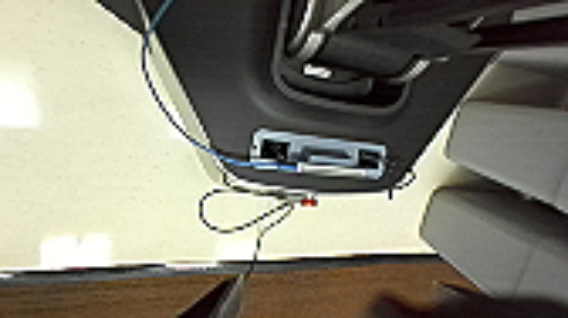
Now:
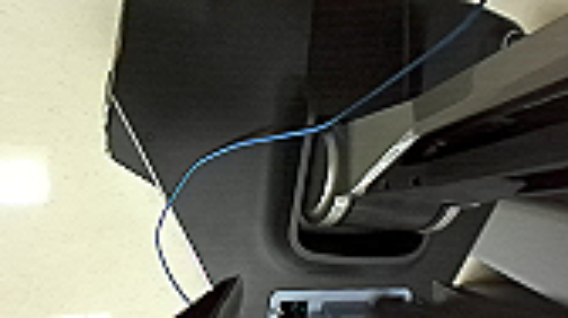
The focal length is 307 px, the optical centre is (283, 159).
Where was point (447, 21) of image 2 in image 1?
out of view
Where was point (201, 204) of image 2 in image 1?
[186, 35]
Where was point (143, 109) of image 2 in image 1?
out of view
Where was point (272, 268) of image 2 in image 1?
[255, 106]
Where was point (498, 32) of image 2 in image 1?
out of view
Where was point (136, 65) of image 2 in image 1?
out of view
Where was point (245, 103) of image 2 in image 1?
out of view
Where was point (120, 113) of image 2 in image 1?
out of view
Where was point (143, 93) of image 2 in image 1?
out of view
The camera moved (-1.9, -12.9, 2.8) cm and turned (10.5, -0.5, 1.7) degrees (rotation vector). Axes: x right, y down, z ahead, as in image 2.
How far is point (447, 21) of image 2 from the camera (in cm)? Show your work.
Same point in image 1: out of view, so can't triangulate
Depth ~ 49.8 cm
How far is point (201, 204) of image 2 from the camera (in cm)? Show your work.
Same point in image 1: (186, 35)
Lens distortion: small
With the camera's turn undone = (186, 35) rotated by (-10.5, 0.5, -1.7) degrees = (191, 99)
Shift in y = 99 - 204 = -105 px
Pixels from centre = 99 - 159 = -60 px
Depth = (focal length * move down - pixels from centre * move ahead) / shift = (307 * (-12.9) - (-60) * 2.8) / (-105) = (-3960.3 - (-168)) / (-105) = -3792.3 / (-105) = 36.1 cm
